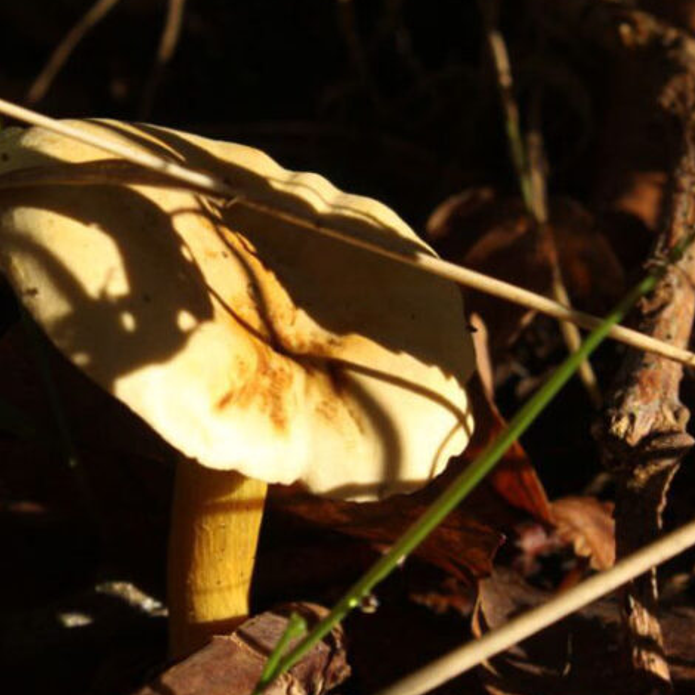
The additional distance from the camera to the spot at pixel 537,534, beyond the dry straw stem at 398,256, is 39 millimetres.
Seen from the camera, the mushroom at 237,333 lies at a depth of 142 millimetres.
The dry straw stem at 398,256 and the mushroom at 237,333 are 15 millimetres apart.
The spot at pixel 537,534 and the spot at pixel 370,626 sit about 22 millimetres from each other.
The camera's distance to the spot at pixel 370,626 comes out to 176 millimetres.
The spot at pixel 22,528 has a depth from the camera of 189 millimetres.
